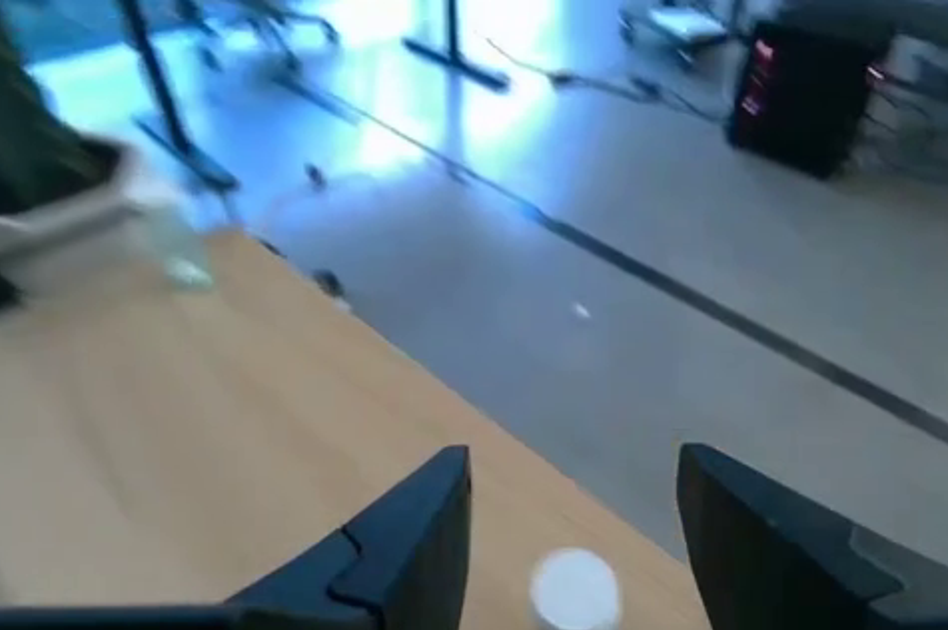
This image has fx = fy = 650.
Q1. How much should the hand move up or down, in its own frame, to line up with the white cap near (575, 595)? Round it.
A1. Down by 0.08 meters.

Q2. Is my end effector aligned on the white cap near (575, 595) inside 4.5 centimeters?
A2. no

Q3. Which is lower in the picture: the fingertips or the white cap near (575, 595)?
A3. The white cap near (575, 595).

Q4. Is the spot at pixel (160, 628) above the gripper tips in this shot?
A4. No.

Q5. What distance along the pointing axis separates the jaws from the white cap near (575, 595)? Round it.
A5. About 0.06 meters.

